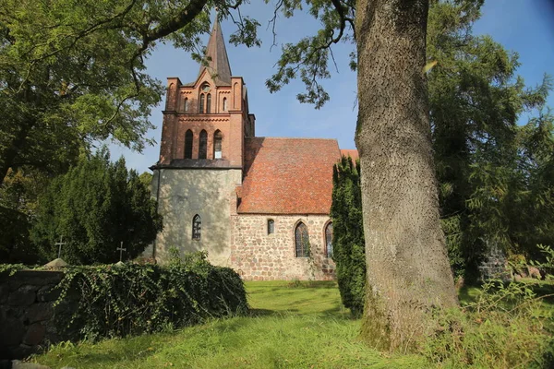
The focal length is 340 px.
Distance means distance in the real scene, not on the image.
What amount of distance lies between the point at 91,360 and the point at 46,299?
1335 mm

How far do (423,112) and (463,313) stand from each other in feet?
6.59

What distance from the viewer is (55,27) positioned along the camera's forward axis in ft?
22.6

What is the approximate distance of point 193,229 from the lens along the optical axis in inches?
827

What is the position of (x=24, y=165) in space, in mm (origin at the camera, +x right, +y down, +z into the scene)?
(-12381, -928, 16859)

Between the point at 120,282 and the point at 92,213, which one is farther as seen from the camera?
the point at 92,213

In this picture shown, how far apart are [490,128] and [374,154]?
1133 centimetres

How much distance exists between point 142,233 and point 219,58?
1521cm

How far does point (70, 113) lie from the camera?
49.0 ft

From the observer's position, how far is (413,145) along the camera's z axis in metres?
3.50

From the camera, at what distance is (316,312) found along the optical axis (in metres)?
9.34

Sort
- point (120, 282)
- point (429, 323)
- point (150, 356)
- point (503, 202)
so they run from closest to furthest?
point (429, 323) < point (150, 356) < point (120, 282) < point (503, 202)

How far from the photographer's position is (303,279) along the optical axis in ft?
64.5

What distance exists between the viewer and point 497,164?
38.8ft

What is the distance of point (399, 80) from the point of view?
3.62m

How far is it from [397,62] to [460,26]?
15.0 metres

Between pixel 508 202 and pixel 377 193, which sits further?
pixel 508 202

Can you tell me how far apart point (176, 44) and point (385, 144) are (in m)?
6.46

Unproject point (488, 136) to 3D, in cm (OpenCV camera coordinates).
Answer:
(788, -177, 1278)

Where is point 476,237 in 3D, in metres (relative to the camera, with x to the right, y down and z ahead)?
(6.78, 1.80, 11.67)

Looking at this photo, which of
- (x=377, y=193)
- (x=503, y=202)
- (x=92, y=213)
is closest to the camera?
(x=377, y=193)

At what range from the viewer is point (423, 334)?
2896 millimetres

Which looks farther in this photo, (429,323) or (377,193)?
(377,193)
